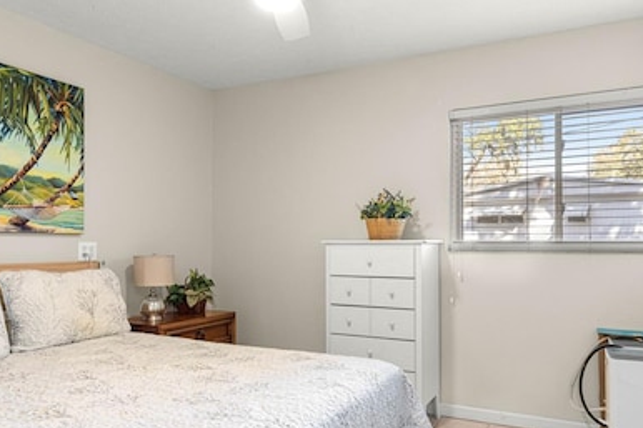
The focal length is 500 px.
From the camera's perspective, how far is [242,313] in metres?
4.25

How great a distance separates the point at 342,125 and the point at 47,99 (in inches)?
75.3

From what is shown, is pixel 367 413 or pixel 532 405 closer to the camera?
pixel 367 413

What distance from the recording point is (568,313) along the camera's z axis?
117 inches

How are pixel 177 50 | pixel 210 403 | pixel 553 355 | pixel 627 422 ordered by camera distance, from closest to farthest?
pixel 210 403 → pixel 627 422 → pixel 553 355 → pixel 177 50

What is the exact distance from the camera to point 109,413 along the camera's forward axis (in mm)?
1559

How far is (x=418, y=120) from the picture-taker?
354 cm

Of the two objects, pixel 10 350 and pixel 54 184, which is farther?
pixel 54 184

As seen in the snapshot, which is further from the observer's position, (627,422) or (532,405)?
(532,405)

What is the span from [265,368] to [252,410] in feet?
1.66

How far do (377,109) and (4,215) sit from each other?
2428 mm

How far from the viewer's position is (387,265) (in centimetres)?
315

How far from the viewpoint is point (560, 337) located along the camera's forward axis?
9.77 feet

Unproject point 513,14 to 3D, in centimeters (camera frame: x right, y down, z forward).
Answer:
(113, -116, 287)

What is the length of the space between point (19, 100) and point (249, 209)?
1.77m

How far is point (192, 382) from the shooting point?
1.90 metres

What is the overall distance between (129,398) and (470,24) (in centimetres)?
269

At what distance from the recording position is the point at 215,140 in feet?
14.8

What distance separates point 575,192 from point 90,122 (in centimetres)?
315

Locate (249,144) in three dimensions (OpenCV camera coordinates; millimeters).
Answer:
(-591, -582, 4315)

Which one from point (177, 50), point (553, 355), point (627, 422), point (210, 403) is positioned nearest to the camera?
point (210, 403)

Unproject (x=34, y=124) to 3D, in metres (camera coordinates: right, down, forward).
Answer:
(-1.65, -0.52, 3.10)

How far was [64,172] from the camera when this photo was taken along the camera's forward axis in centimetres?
325
